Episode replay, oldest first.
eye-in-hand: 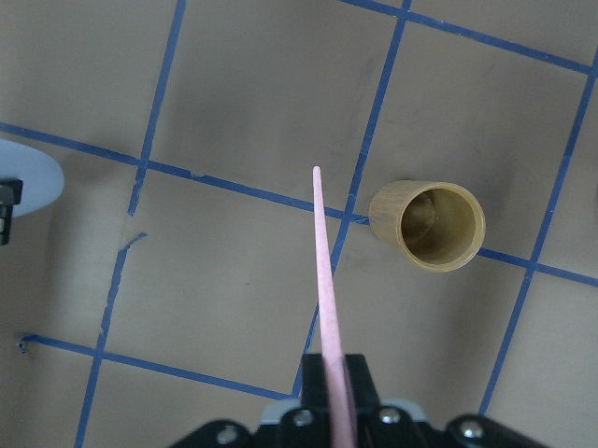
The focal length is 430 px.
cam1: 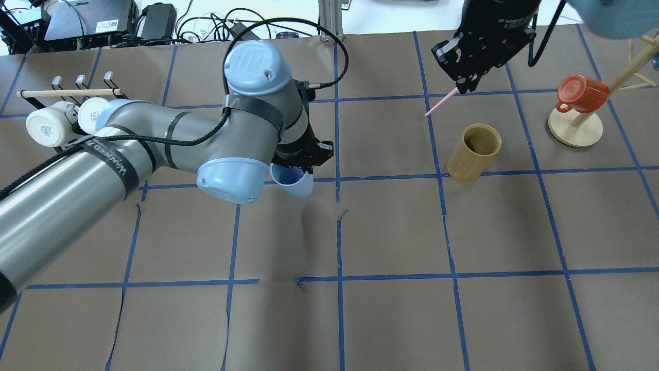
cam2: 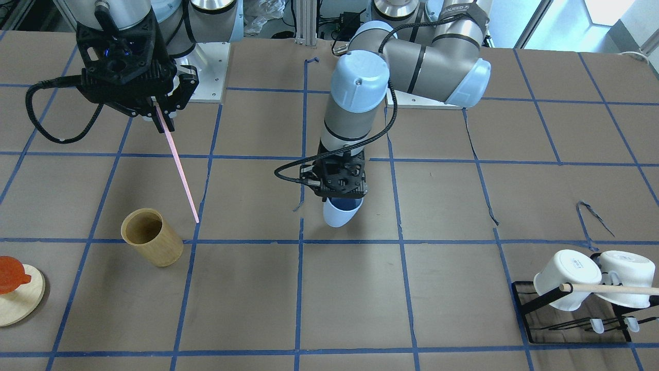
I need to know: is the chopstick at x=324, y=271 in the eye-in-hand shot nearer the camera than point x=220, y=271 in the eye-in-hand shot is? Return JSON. {"result": true}
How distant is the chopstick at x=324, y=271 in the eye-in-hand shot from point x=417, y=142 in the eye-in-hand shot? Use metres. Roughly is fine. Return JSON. {"result_m": 0.35}
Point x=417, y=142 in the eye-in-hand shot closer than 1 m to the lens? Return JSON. {"result": true}
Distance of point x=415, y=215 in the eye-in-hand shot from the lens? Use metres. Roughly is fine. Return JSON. {"result_m": 0.51}
